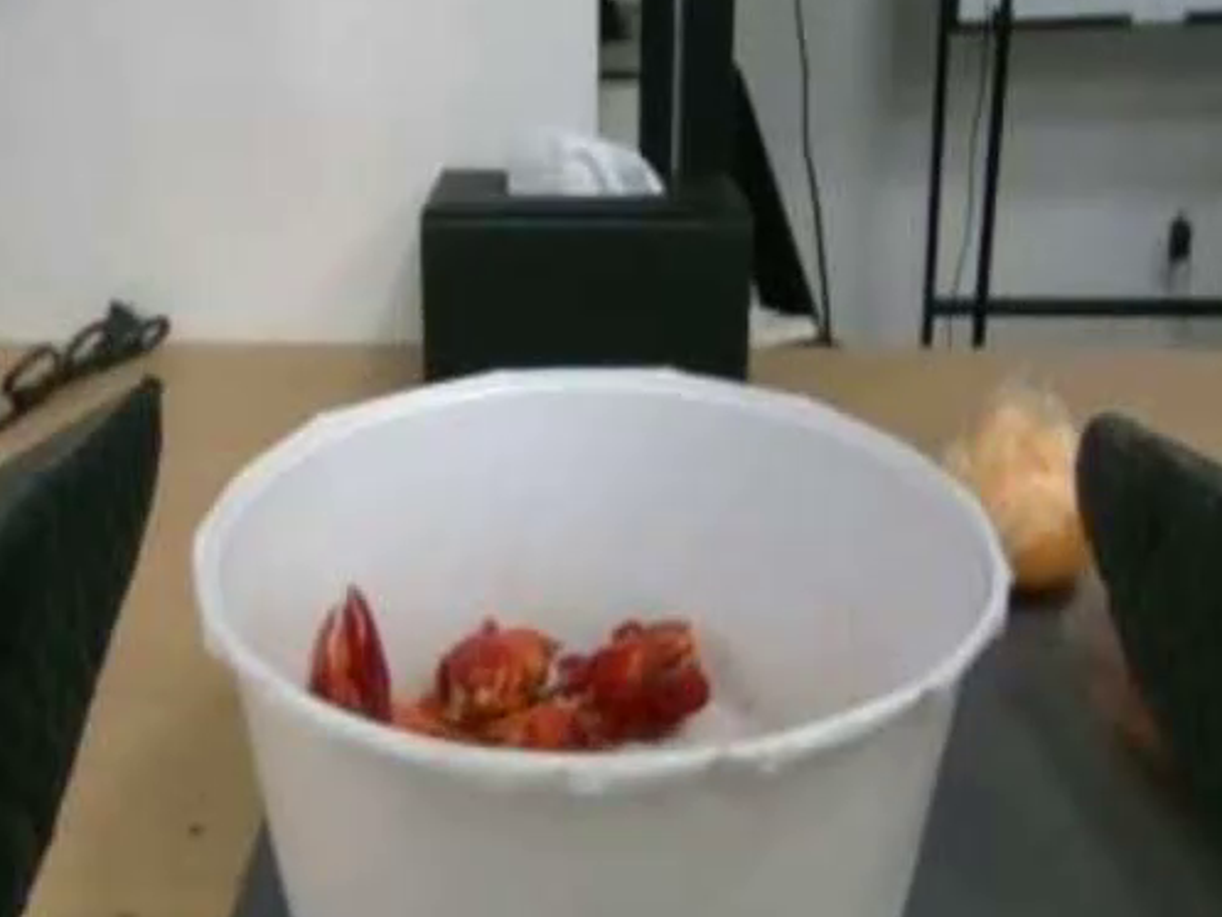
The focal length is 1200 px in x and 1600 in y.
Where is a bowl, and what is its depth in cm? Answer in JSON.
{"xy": [598, 773], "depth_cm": 24.7}
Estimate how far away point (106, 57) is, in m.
0.821
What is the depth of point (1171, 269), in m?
3.065
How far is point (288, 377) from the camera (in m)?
0.801
